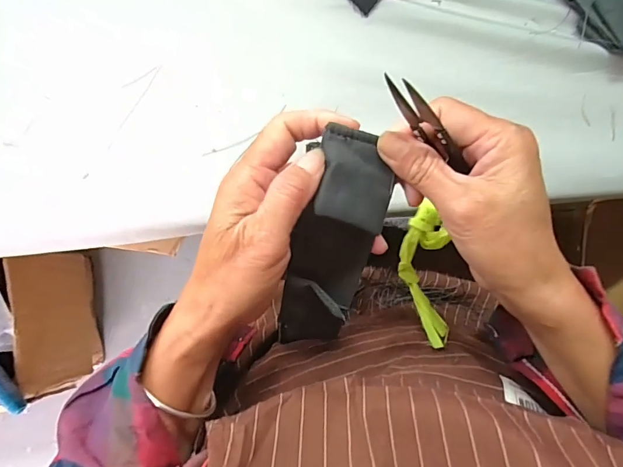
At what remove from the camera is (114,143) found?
1.131 feet

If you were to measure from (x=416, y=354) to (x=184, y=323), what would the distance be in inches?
6.59

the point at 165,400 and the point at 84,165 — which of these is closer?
the point at 165,400

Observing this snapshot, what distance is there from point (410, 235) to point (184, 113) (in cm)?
20.8

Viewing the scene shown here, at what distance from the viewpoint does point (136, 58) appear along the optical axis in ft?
1.151

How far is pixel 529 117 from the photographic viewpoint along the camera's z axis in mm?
326

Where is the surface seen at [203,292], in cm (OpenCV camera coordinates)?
(-5.4, 3.0, 21.1)

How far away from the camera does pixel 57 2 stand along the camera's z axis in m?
0.363

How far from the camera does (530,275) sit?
197mm

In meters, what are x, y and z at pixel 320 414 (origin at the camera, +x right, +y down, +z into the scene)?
(0.005, 0.089, 0.202)

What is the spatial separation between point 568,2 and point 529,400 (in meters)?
0.309

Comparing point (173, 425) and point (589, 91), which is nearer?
point (173, 425)

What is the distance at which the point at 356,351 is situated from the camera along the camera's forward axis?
307mm

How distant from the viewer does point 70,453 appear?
9.12 inches

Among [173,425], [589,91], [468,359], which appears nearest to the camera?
[173,425]

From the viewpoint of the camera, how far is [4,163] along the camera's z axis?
355 millimetres

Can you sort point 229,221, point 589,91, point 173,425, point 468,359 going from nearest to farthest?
point 229,221, point 173,425, point 468,359, point 589,91

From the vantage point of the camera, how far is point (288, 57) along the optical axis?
342 millimetres

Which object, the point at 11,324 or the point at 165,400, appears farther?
the point at 11,324

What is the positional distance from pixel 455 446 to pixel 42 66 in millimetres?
414

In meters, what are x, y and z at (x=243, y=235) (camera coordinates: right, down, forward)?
(-0.033, 0.001, 0.205)

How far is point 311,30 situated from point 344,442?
304mm

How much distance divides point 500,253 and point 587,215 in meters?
0.380
